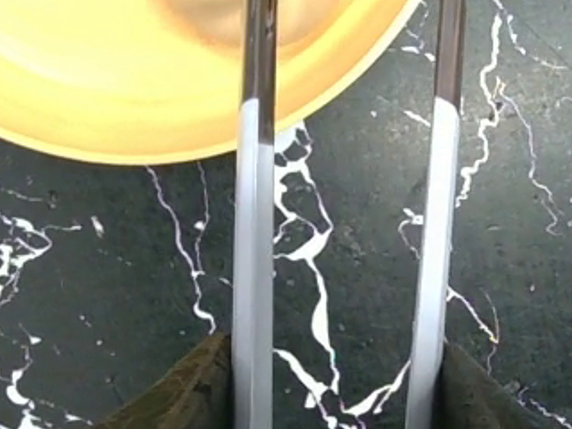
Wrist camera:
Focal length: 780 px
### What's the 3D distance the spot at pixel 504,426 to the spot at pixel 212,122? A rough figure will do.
175 mm

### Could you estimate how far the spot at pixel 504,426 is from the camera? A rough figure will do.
94 mm

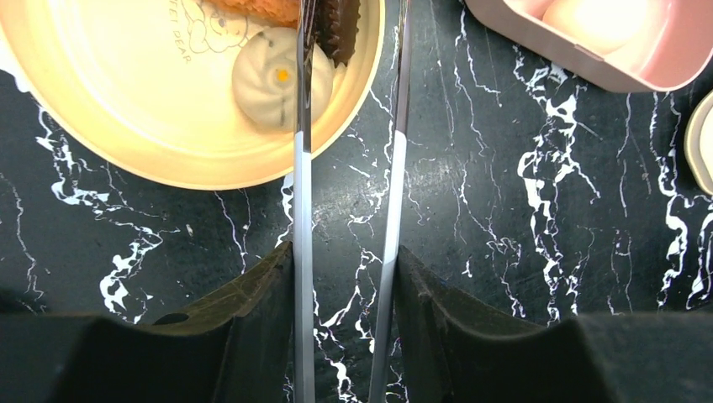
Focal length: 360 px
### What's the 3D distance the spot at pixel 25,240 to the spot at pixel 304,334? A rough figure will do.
214 mm

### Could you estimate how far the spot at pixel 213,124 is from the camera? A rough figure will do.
229 mm

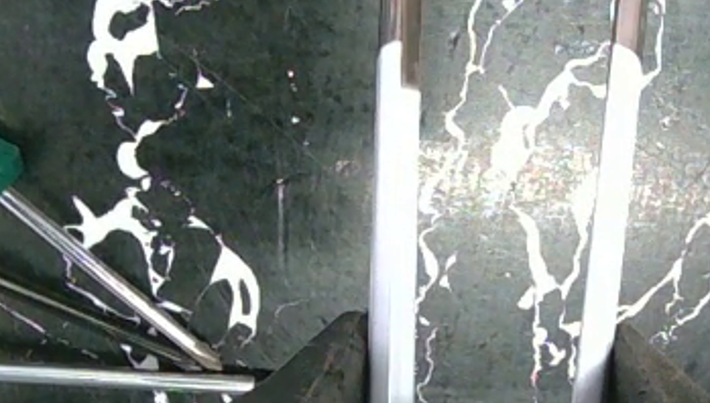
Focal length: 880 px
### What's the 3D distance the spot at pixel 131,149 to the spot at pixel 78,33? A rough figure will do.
31 mm

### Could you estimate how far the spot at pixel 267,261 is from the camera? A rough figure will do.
255 mm

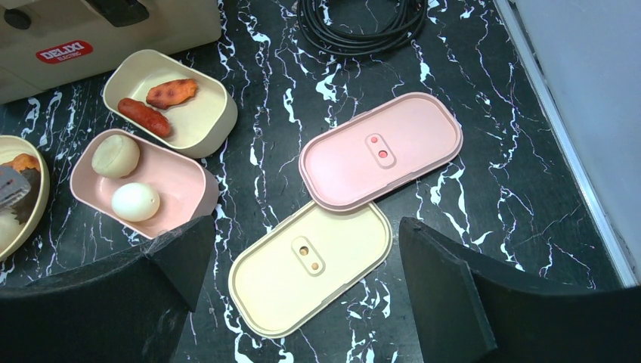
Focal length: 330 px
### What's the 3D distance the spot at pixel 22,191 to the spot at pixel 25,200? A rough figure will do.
12 mm

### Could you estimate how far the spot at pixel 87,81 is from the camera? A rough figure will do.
517 mm

